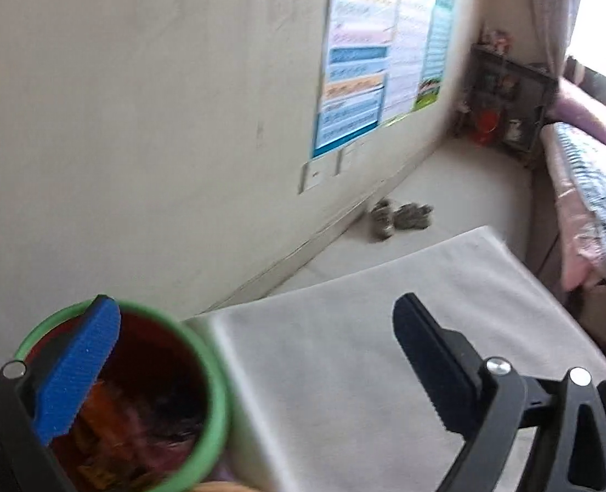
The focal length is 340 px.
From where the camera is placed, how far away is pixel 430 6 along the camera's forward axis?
3.294 ft

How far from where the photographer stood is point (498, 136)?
2217mm

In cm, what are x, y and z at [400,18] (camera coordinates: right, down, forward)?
(33.7, -69.7, 86.0)

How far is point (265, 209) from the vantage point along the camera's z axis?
785 mm

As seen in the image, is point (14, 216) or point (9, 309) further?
point (9, 309)

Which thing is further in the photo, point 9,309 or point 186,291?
point 186,291

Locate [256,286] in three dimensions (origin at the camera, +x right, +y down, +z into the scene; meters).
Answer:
(-0.126, 0.113, 0.933)

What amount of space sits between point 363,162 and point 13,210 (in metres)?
1.04

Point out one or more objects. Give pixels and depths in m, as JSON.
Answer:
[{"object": "dark shelf", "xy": [506, 99], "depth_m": 2.116}, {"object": "white table", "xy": [369, 351], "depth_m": 0.381}, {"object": "coloured poster", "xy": [380, 60], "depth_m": 0.884}]

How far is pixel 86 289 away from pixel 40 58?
37.2 cm

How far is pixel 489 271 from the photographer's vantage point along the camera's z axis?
20.06 inches

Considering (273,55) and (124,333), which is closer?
(124,333)

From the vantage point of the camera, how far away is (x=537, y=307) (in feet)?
1.49

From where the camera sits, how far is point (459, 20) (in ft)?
4.61

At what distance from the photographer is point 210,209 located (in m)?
0.63

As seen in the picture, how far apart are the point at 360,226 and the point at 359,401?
3.350ft

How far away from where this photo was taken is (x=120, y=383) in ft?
1.28

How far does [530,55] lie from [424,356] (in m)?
2.96
